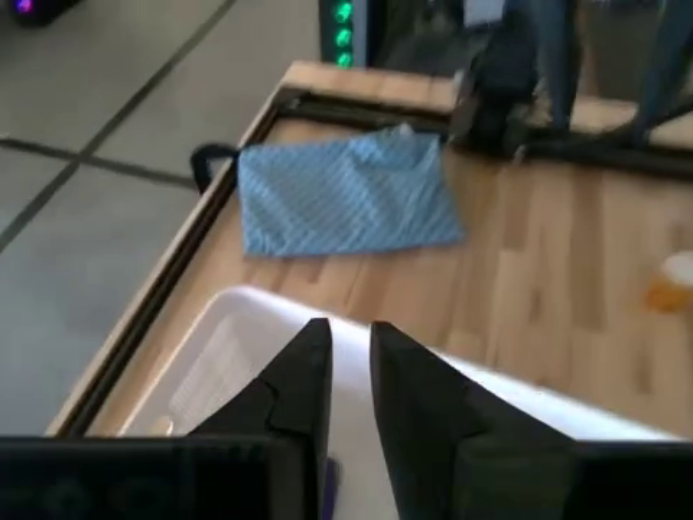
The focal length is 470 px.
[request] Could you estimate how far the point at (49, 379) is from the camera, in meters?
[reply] 1.417 m.
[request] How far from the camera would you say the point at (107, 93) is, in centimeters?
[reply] 241.1 cm, roughly.
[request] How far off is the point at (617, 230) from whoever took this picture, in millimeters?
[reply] Depth: 679 mm.
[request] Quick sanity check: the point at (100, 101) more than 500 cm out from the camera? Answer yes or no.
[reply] no
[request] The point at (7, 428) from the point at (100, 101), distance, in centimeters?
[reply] Roughly 171.9 cm in a straight line.
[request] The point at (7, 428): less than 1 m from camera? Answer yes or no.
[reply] no
